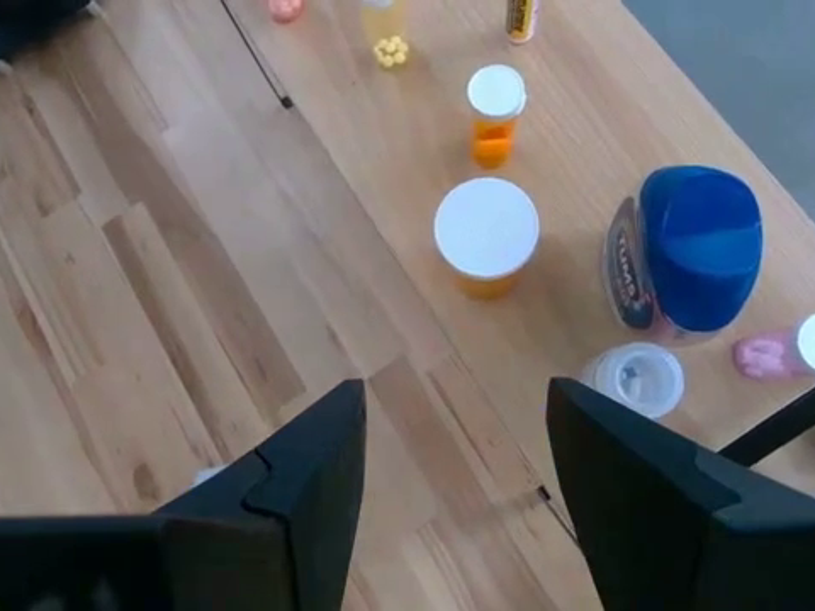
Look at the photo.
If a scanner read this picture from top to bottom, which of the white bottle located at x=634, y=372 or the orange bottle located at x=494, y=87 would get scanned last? the white bottle
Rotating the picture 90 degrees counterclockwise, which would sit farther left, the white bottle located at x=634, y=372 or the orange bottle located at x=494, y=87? the orange bottle
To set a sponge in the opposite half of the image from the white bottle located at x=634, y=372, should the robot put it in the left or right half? left
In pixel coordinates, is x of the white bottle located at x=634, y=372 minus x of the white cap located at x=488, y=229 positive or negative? positive
